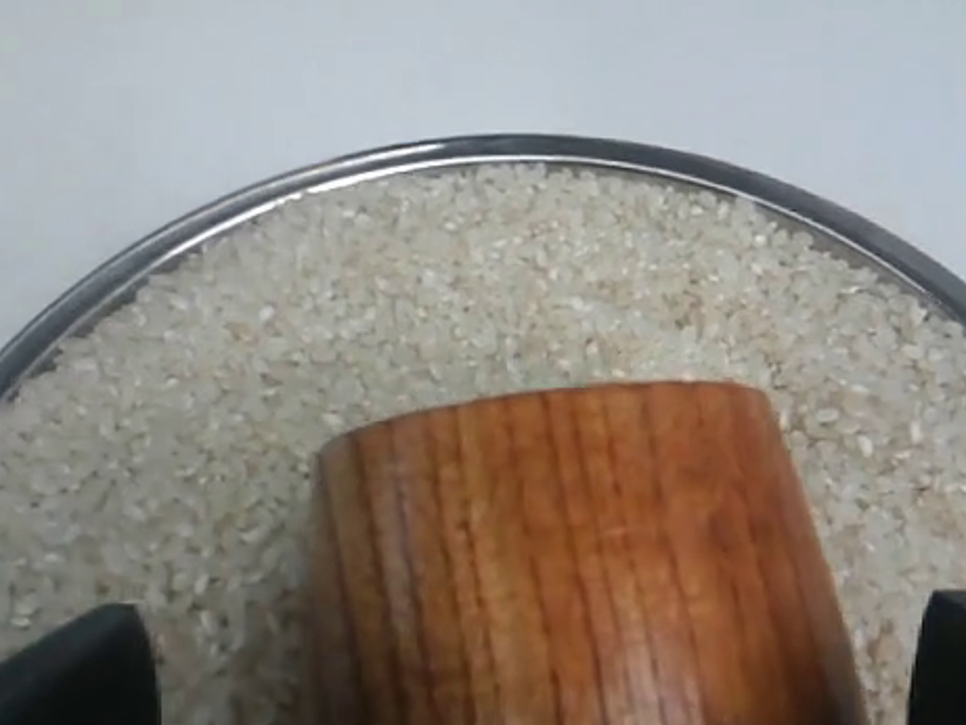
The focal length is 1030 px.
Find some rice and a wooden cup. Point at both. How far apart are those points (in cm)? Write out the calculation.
Rice: pixel (480, 300), depth: about 20.8 cm
Wooden cup: pixel (583, 656), depth: about 10.8 cm
Gap in the image plane: about 5.3 cm
Depth gap = 20.8 - 10.8 = 10.0 cm
Distance = sqrt(gap in the image plane^2 + depth gap^2) = sqrt(5.3^2 + 10.0^2) = 11.3 cm
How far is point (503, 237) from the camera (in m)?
0.217
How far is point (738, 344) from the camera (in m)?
0.207
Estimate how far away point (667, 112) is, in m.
0.283
